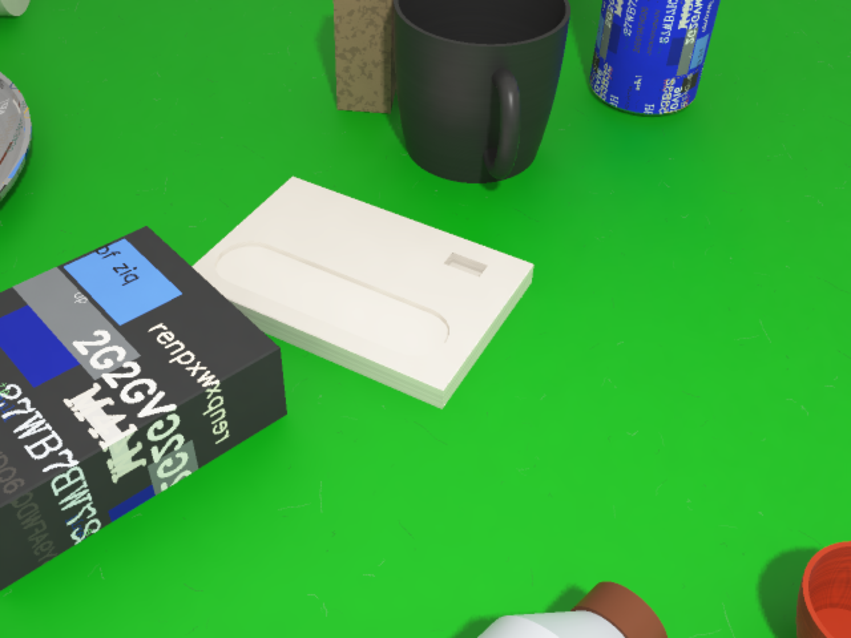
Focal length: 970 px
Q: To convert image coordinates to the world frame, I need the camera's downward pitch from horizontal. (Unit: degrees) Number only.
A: 44
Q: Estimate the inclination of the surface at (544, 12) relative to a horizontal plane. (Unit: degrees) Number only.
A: 89
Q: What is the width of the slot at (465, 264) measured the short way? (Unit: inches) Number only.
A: 0.4
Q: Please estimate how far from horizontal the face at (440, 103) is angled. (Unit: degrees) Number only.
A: 87
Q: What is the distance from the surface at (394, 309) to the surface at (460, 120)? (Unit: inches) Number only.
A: 4.6
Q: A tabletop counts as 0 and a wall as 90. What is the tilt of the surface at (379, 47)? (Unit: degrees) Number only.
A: 90
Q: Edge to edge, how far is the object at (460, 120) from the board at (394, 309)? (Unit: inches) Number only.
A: 1.6
